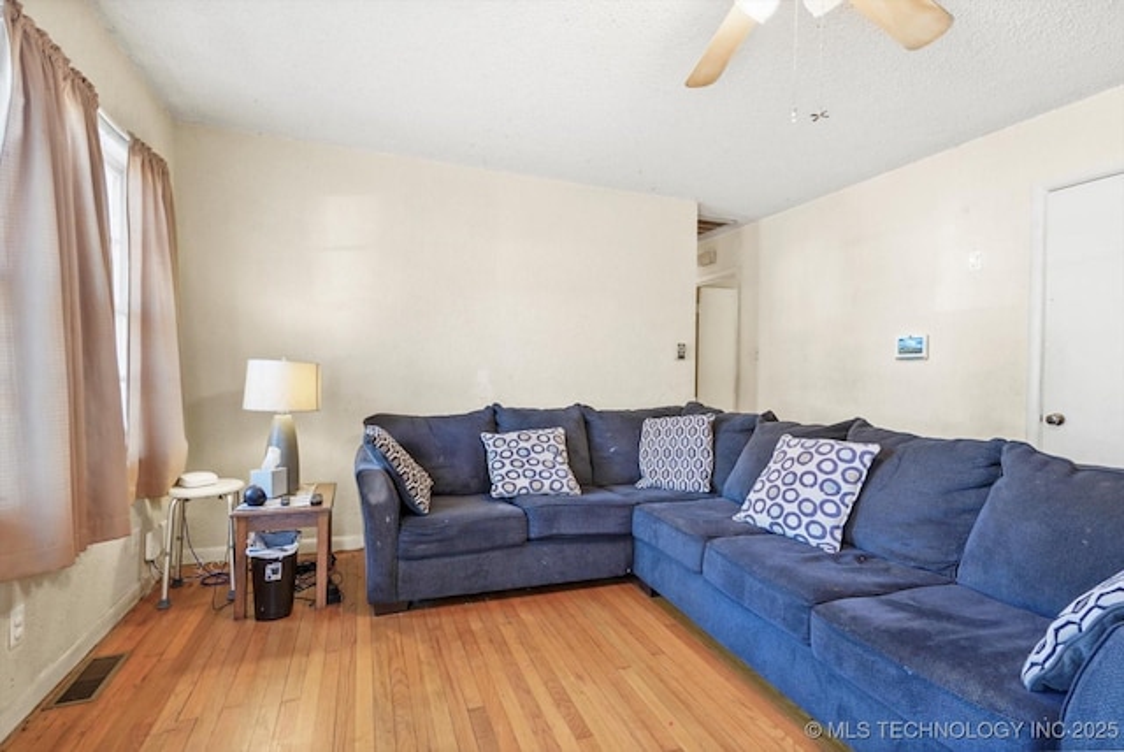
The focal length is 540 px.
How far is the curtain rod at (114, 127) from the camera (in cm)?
238.7
